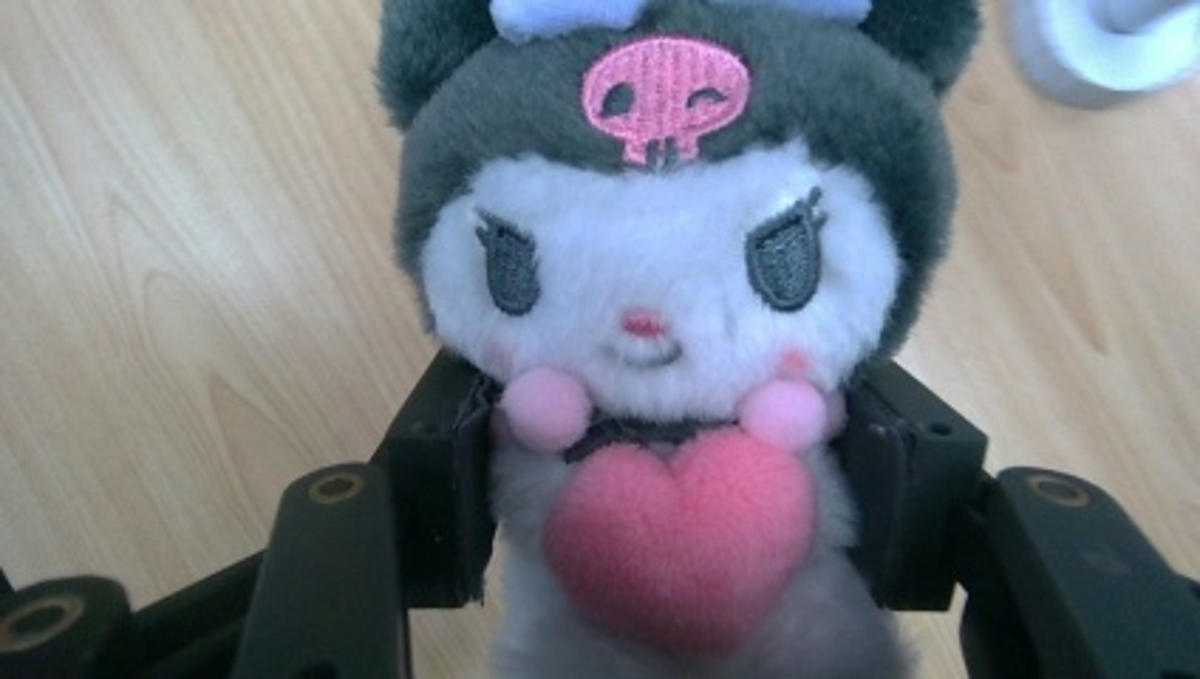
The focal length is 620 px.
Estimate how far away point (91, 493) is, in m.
0.219
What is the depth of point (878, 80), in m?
0.066
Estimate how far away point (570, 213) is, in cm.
7.0
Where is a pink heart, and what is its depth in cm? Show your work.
Location: (680, 530)
Edge pixels: (575, 479), (785, 584)
Apparent span = √((785 − 575)² + (584 − 479)²) = 235 px
True span ≈ 2.6 cm
Depth = focal length × true span ÷ apparent span = 620 × 2.6 ÷ 235 = 6.9 cm
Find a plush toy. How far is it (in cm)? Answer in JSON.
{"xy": [672, 219], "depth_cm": 6.9}
